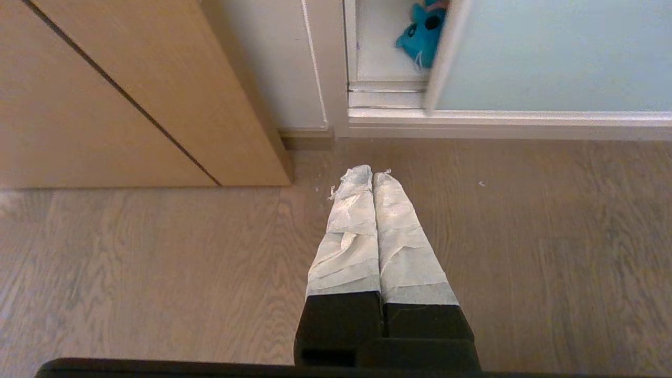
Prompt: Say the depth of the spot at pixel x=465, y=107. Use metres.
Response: 0.752 metres

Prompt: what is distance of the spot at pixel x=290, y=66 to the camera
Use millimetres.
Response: 583 millimetres

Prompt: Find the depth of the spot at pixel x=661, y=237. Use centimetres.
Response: 71.2 centimetres

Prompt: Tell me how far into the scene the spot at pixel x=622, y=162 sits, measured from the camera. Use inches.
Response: 30.6 inches

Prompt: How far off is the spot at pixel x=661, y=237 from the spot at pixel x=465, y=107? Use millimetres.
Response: 492 millimetres

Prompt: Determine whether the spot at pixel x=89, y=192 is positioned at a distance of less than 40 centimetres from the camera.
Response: No

